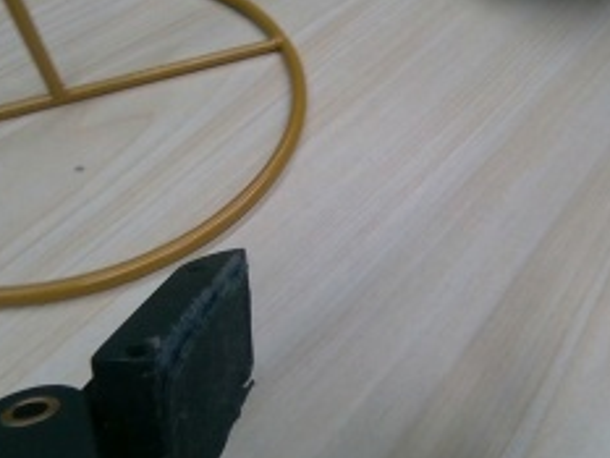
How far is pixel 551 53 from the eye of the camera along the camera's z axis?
0.22 metres

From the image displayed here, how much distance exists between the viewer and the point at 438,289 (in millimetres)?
159

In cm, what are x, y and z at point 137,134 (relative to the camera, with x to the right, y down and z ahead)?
(-5.4, -3.1, 20.0)

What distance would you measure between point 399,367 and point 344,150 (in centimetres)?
7.9

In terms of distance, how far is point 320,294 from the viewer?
6.31 inches

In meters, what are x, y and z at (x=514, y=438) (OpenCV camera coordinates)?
(0.052, 0.052, 0.133)

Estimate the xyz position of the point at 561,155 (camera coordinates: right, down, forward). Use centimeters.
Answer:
(8.9, -2.6, 18.8)

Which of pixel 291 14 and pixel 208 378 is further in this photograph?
pixel 291 14

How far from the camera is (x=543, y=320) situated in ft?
0.50

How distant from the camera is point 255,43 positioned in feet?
0.74

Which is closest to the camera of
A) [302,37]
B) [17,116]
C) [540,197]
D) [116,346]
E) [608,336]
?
[116,346]

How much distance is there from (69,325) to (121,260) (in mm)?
23

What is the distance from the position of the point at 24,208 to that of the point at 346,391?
0.368 ft

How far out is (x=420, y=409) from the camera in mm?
139

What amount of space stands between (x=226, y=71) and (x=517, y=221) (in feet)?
0.39

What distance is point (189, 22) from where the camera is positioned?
0.770 feet

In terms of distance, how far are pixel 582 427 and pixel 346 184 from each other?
9.9 centimetres

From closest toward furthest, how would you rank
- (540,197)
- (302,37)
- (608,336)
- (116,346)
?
1. (116,346)
2. (608,336)
3. (540,197)
4. (302,37)

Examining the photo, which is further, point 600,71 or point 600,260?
point 600,71

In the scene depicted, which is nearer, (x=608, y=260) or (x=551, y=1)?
(x=608, y=260)

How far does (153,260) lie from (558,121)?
146 mm

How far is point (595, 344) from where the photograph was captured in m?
0.15

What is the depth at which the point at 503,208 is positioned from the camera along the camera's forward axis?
17.5 centimetres
